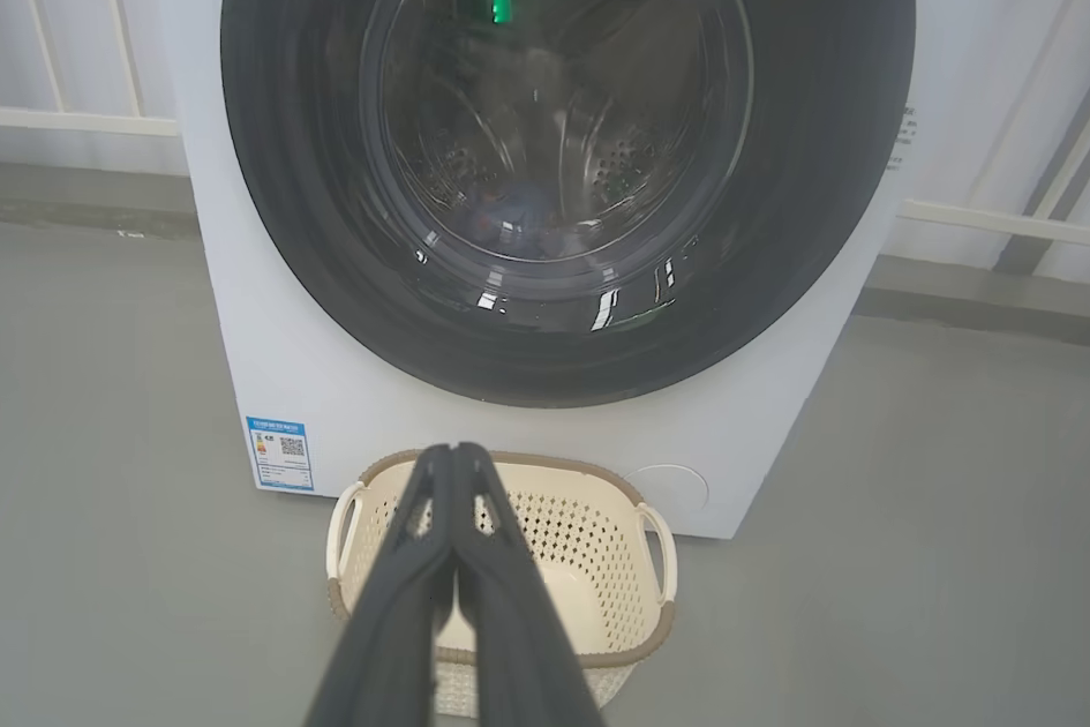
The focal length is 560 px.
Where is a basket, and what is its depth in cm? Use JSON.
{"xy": [580, 510], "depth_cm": 56.5}
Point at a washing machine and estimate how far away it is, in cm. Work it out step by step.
Location: (555, 158)
Opposite edges: (204, 246), (880, 246)
Apparent size = 880 - 204 = 676 px
Physical size ≈ 54.6 cm
Depth = focal length · physical size / apparent size = 560 · 54.6 / 676 = 45.2 cm
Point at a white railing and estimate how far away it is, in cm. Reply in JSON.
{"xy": [125, 126], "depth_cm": 109.1}
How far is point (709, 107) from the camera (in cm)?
40.0
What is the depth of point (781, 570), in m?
0.610
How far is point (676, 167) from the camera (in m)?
0.434
